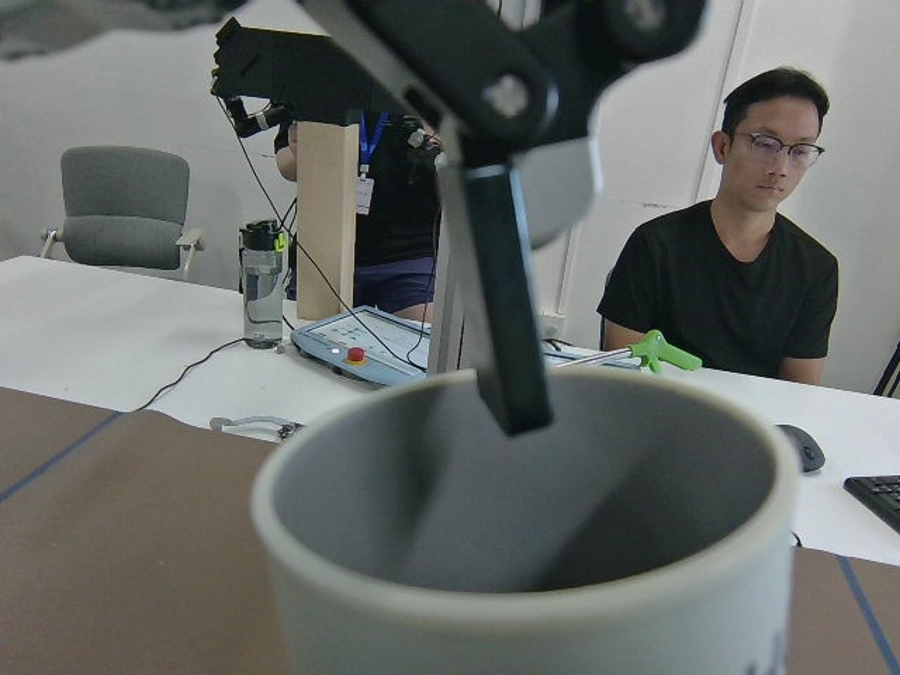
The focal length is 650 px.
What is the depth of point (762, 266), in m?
1.333
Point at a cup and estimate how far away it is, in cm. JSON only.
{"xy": [611, 540], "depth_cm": 15.4}
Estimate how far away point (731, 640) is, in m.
0.093
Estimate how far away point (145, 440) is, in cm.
71.4
